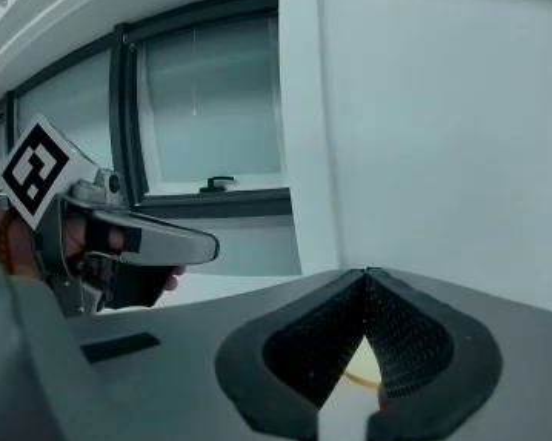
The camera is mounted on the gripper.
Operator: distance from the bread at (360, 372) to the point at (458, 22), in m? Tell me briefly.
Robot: Best guess: 0.883 m.
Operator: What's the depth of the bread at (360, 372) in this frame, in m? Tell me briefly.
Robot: I'd estimate 0.365 m.
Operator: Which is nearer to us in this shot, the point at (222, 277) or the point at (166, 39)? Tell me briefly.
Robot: The point at (222, 277), I think.
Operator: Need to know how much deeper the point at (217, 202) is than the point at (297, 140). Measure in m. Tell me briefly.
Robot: Something like 0.455 m.
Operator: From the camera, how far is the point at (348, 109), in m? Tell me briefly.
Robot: Estimated at 0.546 m.
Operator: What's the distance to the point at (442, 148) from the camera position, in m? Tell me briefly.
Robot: Looks like 0.496 m.
